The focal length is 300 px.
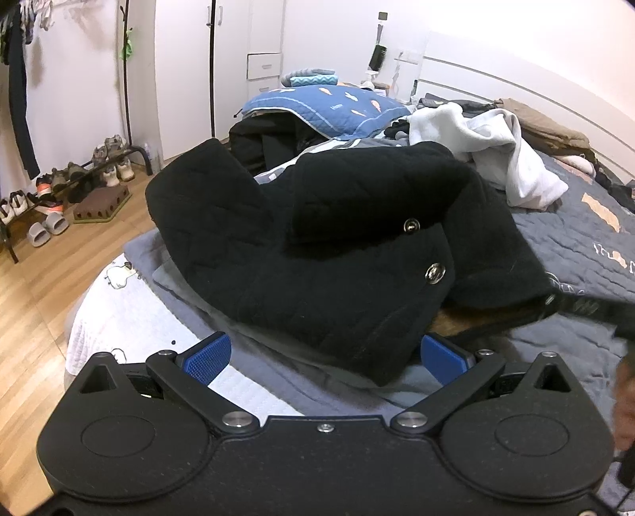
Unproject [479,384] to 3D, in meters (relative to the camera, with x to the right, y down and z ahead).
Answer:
(0.043, 0.034, 0.073)

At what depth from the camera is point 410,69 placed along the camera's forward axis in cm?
152.9

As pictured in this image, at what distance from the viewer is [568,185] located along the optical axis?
782 millimetres

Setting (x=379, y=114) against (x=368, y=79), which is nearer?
(x=379, y=114)

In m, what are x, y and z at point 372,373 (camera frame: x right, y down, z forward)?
(0.035, 0.085, 0.218)

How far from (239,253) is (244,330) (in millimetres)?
77

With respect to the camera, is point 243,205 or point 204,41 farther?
point 204,41

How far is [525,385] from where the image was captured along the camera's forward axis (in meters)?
0.066

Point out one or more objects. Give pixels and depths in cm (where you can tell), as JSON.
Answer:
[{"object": "blue pillow", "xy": [330, 105], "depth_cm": 79.3}, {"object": "white garment", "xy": [496, 151], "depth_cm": 48.0}, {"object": "black quilted jacket", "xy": [337, 238], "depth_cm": 28.0}, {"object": "shoe rack", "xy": [68, 179]}]

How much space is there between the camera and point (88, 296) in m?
0.258

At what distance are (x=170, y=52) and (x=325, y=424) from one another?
1679 millimetres

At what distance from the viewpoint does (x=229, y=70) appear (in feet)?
4.779

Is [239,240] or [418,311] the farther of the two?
[239,240]

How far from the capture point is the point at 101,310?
0.838ft

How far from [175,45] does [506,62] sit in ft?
5.914

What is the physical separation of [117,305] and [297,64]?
7.033 ft

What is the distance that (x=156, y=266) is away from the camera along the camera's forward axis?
12.20 inches

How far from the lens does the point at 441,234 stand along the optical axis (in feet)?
0.825
